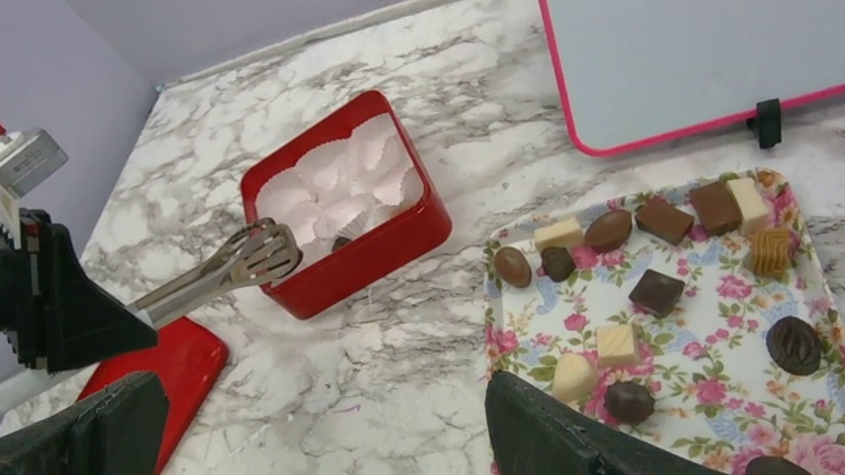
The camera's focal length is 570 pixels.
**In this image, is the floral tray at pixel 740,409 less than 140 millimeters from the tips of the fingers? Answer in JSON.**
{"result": false}

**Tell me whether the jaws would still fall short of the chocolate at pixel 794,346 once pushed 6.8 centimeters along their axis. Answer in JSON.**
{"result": true}

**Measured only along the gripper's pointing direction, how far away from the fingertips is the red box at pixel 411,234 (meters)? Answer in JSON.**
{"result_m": 0.298}

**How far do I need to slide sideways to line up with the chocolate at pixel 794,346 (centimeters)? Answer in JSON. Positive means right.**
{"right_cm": 27.5}

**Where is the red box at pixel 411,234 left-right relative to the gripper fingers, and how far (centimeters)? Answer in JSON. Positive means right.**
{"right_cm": 6.7}

